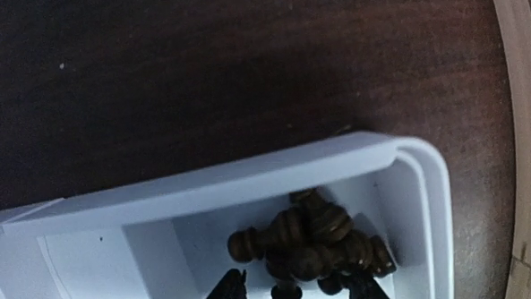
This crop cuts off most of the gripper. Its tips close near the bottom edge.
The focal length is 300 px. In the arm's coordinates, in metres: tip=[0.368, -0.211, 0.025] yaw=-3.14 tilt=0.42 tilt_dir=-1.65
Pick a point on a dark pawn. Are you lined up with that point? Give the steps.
Dark pawn: at (247, 244)
Going straight down, the gripper lands at: (298, 284)
Offset right in the image ≈ -0.017 m
Offset up in the image ≈ 0.014 m
Image right, in the arm's axes = (cos(yaw), sin(yaw)) = (cos(-3.14), sin(-3.14)) = (-1.000, -0.002)
Image up, in the arm's axes = (-sin(yaw), cos(yaw)) = (0.002, -1.000)
Move = offset right × image right + offset up × image up = -0.017 × (-1.000, -0.002) + 0.014 × (0.002, -1.000) = (0.017, -0.014) m
Target = tip + move = (0.368, -0.211) + (0.017, -0.014) = (0.385, -0.225) m
Distance to move = √(0.017² + (-0.014)²) = 0.022 m
Lined up (within 0.02 m)? 0.022 ≥ 0.02, so no
